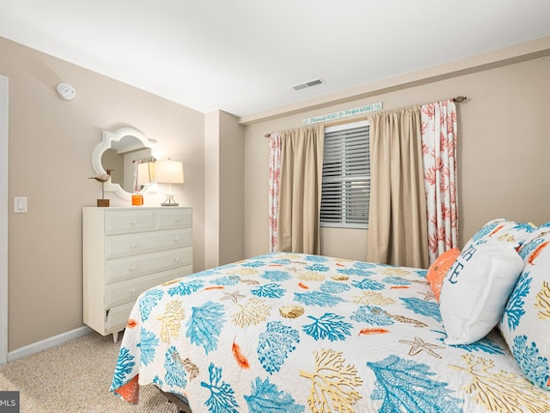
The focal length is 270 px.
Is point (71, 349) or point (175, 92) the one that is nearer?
point (71, 349)

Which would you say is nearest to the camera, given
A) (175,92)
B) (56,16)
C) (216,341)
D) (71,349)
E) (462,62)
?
(216,341)

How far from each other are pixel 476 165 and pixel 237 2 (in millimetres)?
2525

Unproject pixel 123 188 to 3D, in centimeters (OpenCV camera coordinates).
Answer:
(-164, -20, 277)

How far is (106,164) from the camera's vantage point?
8.67 feet

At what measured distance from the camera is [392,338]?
103 cm

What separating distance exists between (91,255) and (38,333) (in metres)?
0.73

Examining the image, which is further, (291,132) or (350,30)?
(291,132)

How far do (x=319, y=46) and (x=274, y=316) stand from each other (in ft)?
7.20

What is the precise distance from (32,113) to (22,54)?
470 mm

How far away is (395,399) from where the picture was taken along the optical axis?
2.67 feet

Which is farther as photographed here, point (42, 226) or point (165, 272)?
point (165, 272)

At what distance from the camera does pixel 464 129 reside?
2674 millimetres

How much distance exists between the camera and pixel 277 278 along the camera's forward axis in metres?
1.80

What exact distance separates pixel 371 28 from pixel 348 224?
6.69ft

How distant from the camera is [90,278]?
7.70 feet

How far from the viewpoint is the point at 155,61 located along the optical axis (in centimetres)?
241

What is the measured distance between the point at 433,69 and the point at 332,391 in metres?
2.97

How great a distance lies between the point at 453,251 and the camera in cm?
180

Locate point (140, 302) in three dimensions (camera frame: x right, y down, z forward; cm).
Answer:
(-79, 56, 151)

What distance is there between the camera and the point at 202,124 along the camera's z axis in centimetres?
376

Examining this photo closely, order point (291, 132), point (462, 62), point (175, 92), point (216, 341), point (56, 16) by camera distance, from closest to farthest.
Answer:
point (216, 341) → point (56, 16) → point (462, 62) → point (175, 92) → point (291, 132)

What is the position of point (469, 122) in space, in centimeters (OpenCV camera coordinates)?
(186, -81, 266)
